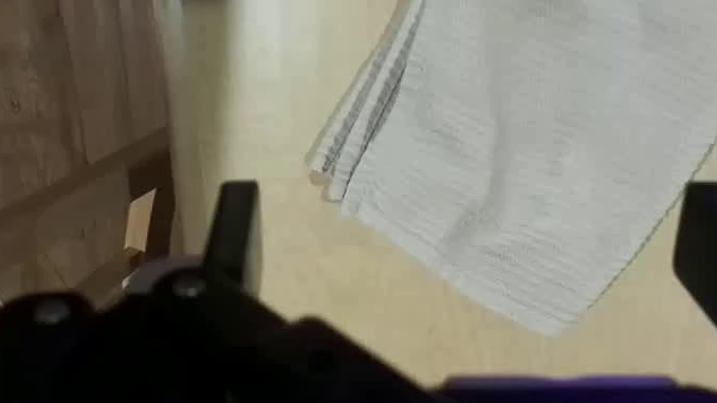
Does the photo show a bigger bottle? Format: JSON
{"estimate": false}
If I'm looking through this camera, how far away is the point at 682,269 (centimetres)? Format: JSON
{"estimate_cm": 16.4}
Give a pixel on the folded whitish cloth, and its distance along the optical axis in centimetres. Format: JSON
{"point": [569, 104], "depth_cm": 42.2}
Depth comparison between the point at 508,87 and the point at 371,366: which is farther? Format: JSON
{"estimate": "point at 508,87"}
